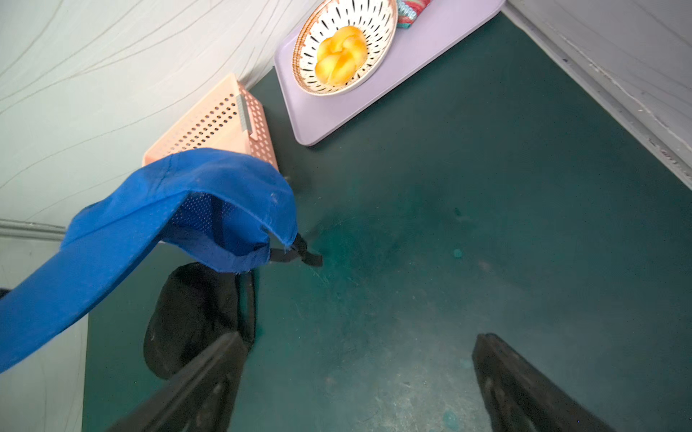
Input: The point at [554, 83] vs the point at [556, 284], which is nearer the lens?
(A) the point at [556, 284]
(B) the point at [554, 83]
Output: (A) the point at [556, 284]
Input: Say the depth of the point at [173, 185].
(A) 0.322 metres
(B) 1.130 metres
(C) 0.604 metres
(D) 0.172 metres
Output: (D) 0.172 metres
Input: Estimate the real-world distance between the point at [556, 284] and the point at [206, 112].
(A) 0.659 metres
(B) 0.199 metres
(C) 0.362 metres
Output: (A) 0.659 metres
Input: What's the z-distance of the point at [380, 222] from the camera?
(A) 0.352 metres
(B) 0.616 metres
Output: (A) 0.352 metres
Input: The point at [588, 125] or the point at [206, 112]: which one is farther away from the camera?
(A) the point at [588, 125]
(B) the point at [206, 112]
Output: (B) the point at [206, 112]
